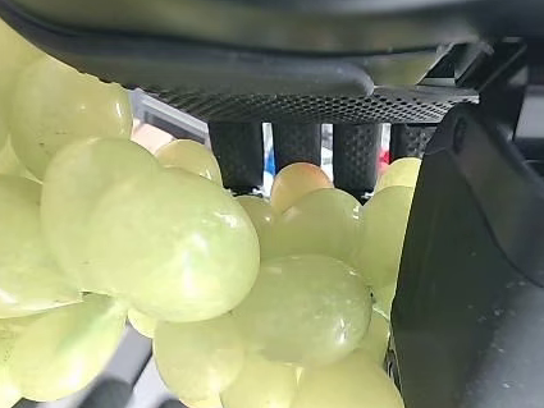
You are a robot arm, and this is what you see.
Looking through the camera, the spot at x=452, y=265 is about 0.06 metres away.
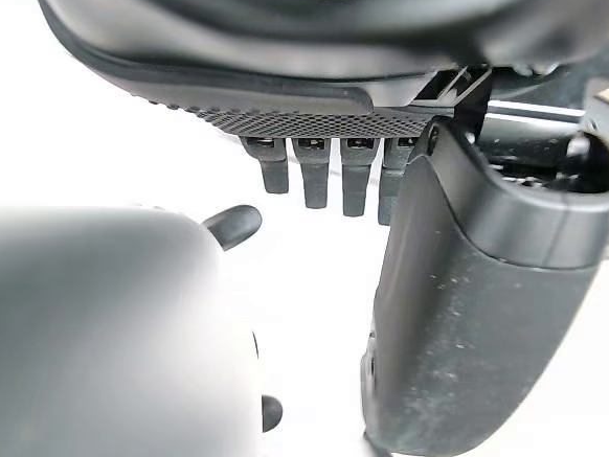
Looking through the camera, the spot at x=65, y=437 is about 0.05 metres away.
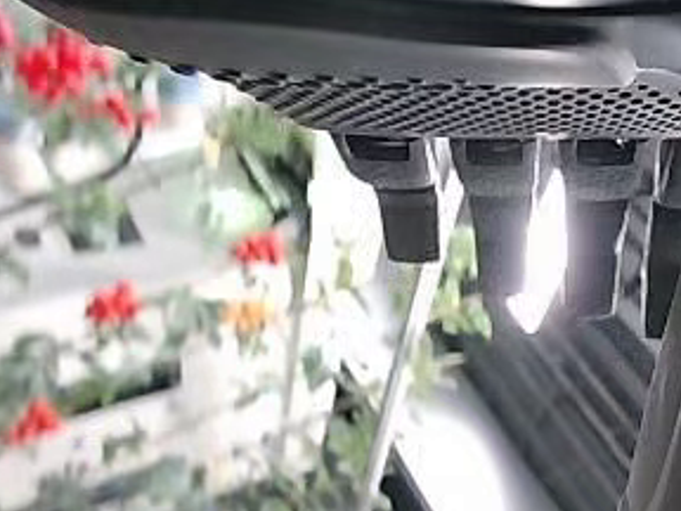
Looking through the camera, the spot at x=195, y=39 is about 0.07 metres away.
